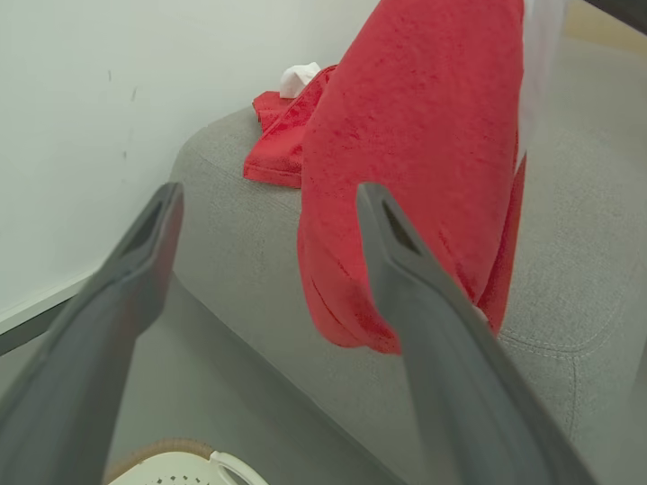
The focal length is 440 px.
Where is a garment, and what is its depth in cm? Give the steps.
Pixel: (419, 128)
Endpoints: (313, 112), (524, 157)
Size in the image = √((524 − 313)² + (157 − 112)²) = 216 px
Physical size ≈ 10.8 cm
Distance = focal length × physical size / size in the image = 440 × 10.8 / 216 = 22.0 cm
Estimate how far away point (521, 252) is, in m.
0.400
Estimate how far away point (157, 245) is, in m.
0.094
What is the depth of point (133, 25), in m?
0.620
